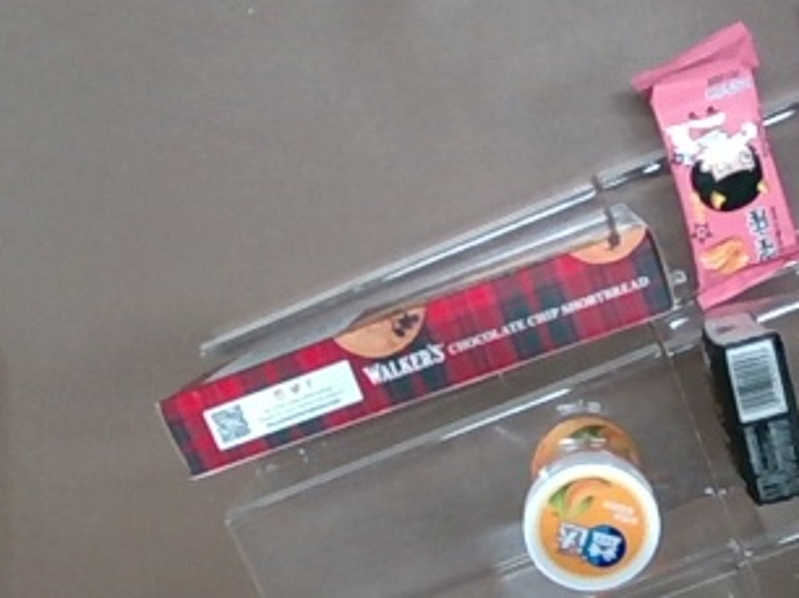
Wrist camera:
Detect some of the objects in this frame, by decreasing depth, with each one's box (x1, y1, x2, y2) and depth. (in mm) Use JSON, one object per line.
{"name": "red plaid cookie box", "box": [159, 225, 674, 478], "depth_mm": 452}
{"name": "white bottle orange label", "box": [525, 415, 661, 590], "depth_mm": 404}

